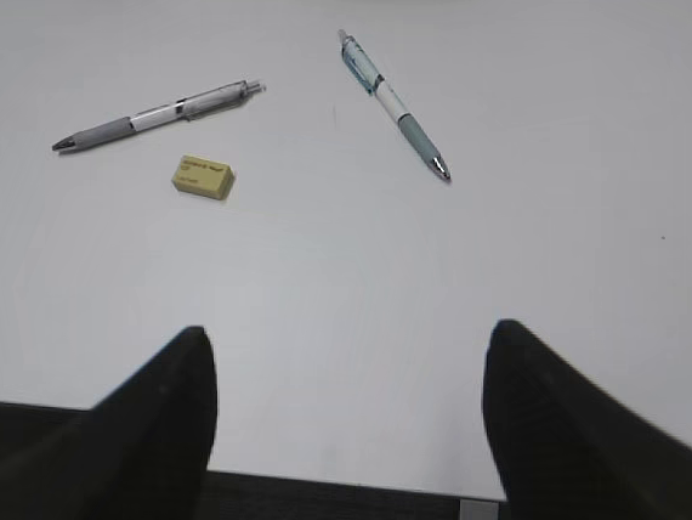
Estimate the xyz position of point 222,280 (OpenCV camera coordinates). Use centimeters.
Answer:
(-7.5, 1.2, 36.5)

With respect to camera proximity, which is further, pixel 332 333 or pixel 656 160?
pixel 656 160

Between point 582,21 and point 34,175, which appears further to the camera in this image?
point 582,21

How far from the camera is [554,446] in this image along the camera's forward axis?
0.087 m

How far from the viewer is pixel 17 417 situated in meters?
0.353

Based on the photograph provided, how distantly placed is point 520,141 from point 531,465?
0.333m

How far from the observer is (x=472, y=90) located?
1.369 feet

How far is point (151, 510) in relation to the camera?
0.088 m

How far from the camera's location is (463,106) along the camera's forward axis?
0.412 metres

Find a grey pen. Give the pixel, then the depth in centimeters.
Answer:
(160, 113), 40.8 centimeters

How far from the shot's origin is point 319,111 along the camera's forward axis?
16.35 inches

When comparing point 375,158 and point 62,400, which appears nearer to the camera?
point 62,400

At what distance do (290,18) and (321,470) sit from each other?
32.5 cm

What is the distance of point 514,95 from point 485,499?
0.265 metres

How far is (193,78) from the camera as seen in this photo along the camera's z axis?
43.1 centimetres

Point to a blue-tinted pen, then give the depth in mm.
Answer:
(395, 103), 404 mm

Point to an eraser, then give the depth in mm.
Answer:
[204,176], 384 mm

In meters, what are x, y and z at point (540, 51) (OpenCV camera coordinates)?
(0.142, -0.152, 0.430)

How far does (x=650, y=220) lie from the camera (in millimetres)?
370

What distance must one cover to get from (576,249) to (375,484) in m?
0.183
